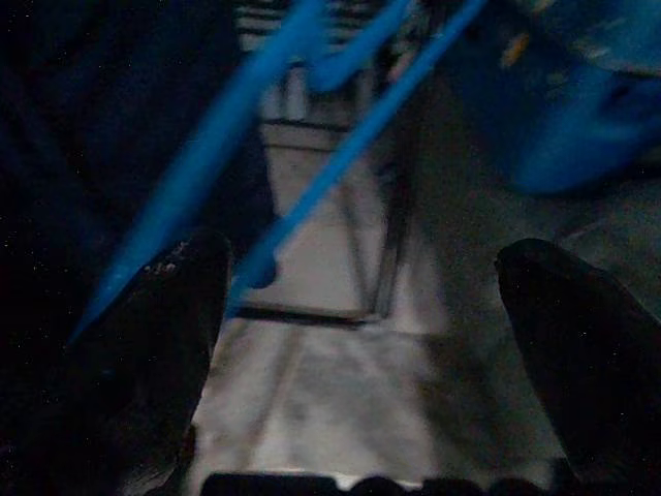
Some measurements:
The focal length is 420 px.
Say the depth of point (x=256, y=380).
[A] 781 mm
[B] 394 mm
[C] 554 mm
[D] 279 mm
A
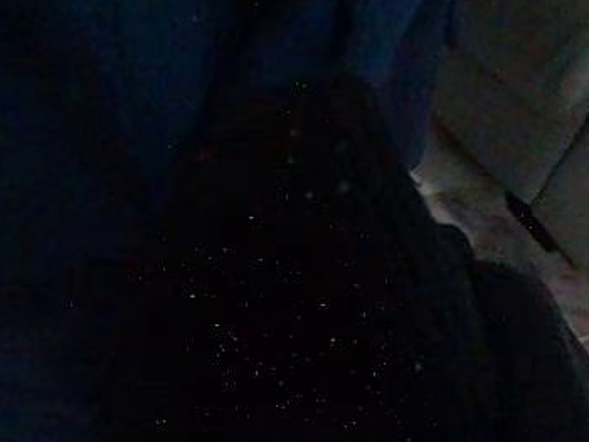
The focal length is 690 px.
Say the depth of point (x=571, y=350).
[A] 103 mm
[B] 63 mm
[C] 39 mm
B
